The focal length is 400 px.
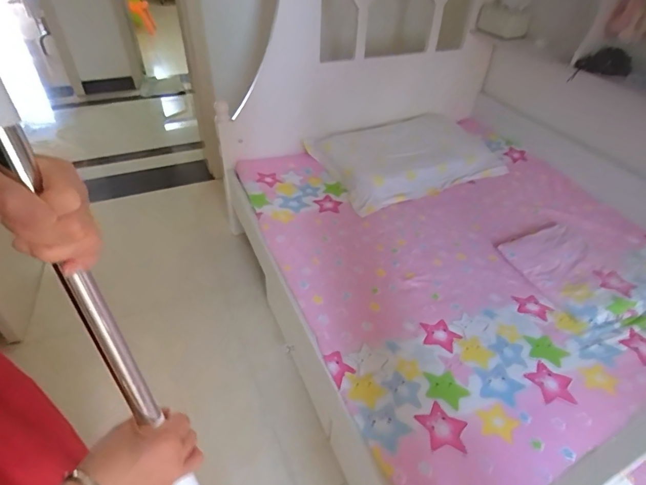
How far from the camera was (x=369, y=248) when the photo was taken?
1.235m

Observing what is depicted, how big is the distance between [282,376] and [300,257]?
0.384 m

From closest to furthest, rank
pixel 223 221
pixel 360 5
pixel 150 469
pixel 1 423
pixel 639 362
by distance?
pixel 150 469
pixel 1 423
pixel 639 362
pixel 360 5
pixel 223 221

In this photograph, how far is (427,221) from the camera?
4.460 ft

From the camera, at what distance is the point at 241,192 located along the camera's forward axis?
1.467 metres

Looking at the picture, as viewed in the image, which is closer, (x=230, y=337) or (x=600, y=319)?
(x=600, y=319)

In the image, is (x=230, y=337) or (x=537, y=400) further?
(x=230, y=337)

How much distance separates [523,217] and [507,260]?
0.270m

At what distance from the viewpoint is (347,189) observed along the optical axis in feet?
4.871

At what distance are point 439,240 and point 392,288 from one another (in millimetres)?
291

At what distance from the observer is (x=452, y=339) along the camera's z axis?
3.271 feet

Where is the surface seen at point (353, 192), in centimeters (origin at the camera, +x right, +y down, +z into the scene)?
(11.2, -18.7, 148.8)

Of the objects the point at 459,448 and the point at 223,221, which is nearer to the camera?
the point at 459,448

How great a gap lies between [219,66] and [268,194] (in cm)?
63.2

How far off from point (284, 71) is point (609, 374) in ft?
4.697

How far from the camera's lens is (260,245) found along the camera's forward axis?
126.5 centimetres

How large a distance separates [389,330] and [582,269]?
0.598 metres

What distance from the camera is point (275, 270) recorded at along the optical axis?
118.3 cm

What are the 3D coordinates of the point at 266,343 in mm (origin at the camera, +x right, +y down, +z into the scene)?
(-194, 344, 1371)

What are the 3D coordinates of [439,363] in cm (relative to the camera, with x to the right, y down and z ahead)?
(27.2, 28.2, 94.0)

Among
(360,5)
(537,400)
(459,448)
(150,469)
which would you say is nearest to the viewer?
(150,469)

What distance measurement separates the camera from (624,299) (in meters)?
1.032

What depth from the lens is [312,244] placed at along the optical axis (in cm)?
123.3
